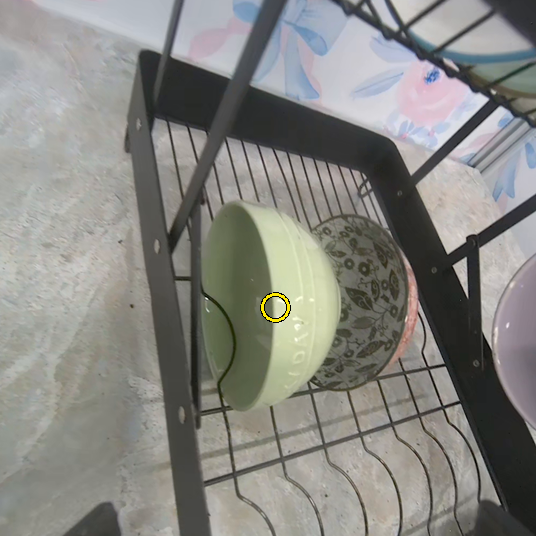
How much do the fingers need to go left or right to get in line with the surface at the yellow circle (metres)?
0.008 left
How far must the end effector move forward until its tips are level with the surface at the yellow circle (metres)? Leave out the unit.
0.087
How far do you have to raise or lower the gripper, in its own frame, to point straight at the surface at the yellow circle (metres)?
0.016 up
